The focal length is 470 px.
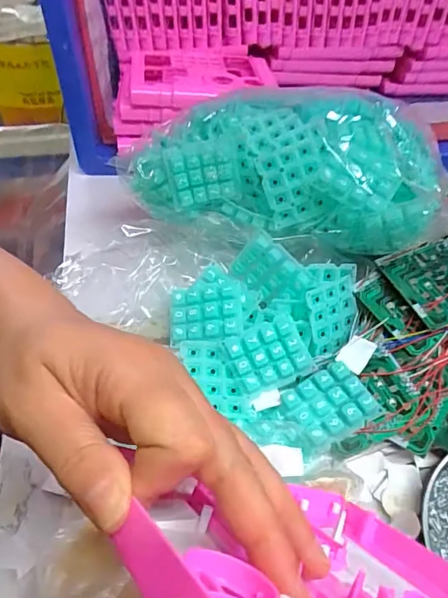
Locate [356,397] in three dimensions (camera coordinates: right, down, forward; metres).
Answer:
(0.092, 0.068, 0.327)

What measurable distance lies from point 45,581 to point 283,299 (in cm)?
23.9

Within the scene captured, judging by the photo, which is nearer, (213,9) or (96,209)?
(96,209)

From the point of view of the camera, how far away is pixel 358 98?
1.401ft

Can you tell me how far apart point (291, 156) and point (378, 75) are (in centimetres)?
33.9

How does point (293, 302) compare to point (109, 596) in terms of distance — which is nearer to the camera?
point (109, 596)

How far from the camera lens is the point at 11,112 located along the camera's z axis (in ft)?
5.358

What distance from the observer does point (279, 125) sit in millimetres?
387

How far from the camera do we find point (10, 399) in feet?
0.568

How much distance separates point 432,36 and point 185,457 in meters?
0.629

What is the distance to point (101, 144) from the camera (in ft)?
1.736

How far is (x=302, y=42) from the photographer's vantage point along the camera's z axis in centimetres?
57.6

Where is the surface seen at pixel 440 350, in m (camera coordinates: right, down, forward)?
(0.161, 0.038, 0.348)

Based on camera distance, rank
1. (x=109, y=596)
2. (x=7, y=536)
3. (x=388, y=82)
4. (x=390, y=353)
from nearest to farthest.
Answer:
(x=109, y=596)
(x=7, y=536)
(x=390, y=353)
(x=388, y=82)

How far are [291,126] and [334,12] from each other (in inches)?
10.63

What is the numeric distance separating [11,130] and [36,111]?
2.001 feet

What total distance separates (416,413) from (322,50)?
1.530 feet

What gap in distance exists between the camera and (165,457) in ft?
0.499

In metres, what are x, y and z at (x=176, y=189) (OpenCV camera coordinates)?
(-0.039, -0.090, 0.391)

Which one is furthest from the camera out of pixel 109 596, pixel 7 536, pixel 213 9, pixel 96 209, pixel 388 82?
pixel 388 82

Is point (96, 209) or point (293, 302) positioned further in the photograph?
point (96, 209)

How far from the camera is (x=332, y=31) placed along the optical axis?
1.860 ft

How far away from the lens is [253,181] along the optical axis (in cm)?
38.3
